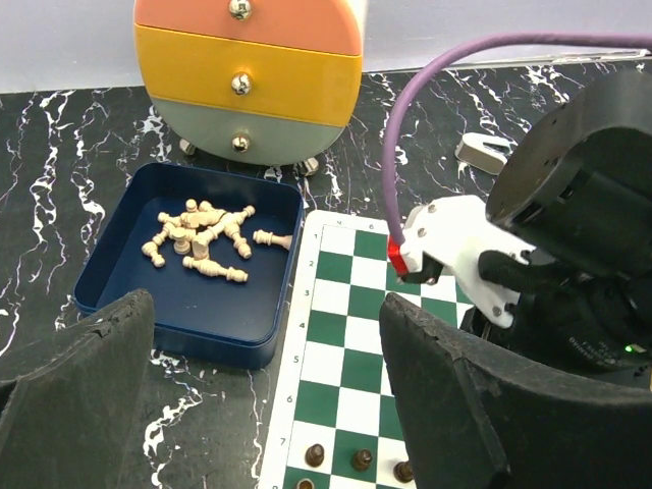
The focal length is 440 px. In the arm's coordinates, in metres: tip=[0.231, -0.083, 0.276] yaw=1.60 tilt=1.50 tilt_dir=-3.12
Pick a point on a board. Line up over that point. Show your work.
Board: at (332, 412)
Where the gripper would land: (254, 457)
Error right in the picture: about 0.068 m
Error up in the picture: about 0.037 m
Picture right, in the arm's axes = (cos(yaw), sin(yaw)) = (cos(1.60), sin(1.60)) = (-0.029, 1.000)
Picture up, in the arm's axes = (-sin(yaw), cos(yaw)) = (-1.000, -0.029)
Move = error right * picture right + error up * picture up = 0.068 * (-0.029, 1.000) + 0.037 * (-1.000, -0.029) = (-0.039, 0.067) m
Target = tip + move = (0.231, -0.083) + (-0.039, 0.067) = (0.192, -0.016) m
Length of the move = sqrt((-0.039)^2 + 0.067^2) = 0.078 m
Lined up already (within 0.02 m)? 0.078 >= 0.02, so no
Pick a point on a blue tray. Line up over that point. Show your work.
Blue tray: at (218, 315)
Where the gripper would land: (254, 457)
Error right in the picture: about -0.038 m
Error up in the picture: about 0.129 m
Picture right, in the arm's axes = (cos(yaw), sin(yaw)) = (cos(1.60), sin(1.60)) = (-0.029, 1.000)
Picture up, in the arm's axes = (-sin(yaw), cos(yaw)) = (-1.000, -0.029)
Move = error right * picture right + error up * picture up = -0.038 * (-0.029, 1.000) + 0.129 * (-1.000, -0.029) = (-0.128, -0.042) m
Target = tip + move = (0.231, -0.083) + (-0.128, -0.042) = (0.103, -0.125) m
Length of the move = sqrt((-0.128)^2 + (-0.042)^2) = 0.135 m
Lined up already (within 0.02 m)? 0.135 >= 0.02, so no
